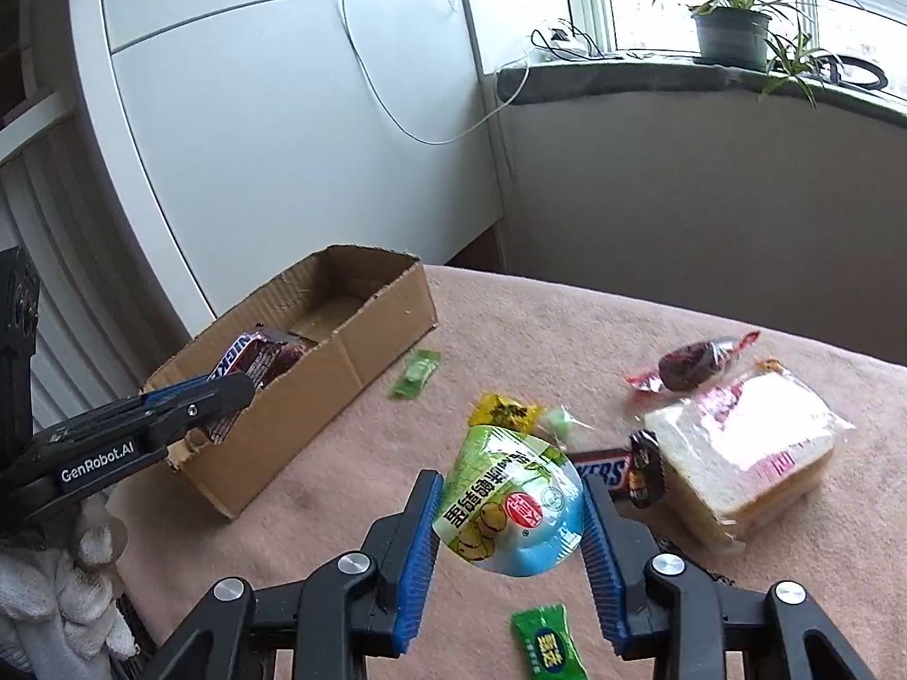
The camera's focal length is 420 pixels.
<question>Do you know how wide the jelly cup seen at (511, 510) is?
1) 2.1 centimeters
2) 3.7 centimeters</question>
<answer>2</answer>
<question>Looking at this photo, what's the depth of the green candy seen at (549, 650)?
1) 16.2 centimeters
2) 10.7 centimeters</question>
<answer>1</answer>
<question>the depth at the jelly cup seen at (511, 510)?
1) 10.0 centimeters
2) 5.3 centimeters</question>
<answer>1</answer>
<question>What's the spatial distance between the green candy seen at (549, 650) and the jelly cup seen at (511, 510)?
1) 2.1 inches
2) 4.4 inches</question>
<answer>2</answer>
